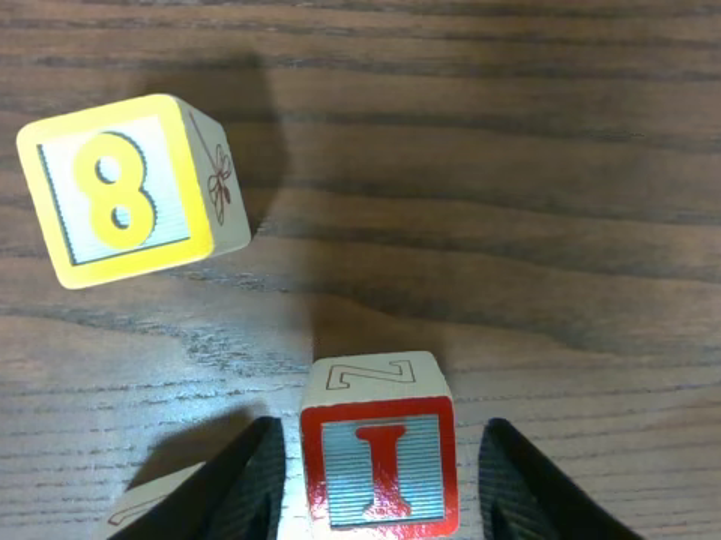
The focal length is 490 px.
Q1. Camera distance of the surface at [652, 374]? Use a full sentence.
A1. The surface at [652, 374] has a depth from the camera of 12.3 cm.

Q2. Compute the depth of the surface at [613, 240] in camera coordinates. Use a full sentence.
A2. The camera sees the surface at [613, 240] at a depth of 11.9 cm.

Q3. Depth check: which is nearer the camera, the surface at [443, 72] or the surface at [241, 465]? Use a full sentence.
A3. Of the surface at [443, 72] and the surface at [241, 465], the shallower in depth is the surface at [241, 465].

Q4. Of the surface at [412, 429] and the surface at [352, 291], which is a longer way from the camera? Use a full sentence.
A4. From the camera's viewpoint, the farther of the surface at [412, 429] and the surface at [352, 291] is the surface at [352, 291].

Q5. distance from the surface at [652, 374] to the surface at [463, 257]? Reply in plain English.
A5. Straight-line distance, the surface at [652, 374] to the surface at [463, 257]: 5.9 cm.

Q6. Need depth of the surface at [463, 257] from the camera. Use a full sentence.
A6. From the lens, the surface at [463, 257] is about 11.9 cm away.

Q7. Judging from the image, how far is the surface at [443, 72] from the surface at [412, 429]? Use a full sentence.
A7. In the real scene, the surface at [443, 72] and the surface at [412, 429] are separated by 8.1 cm, point to point.

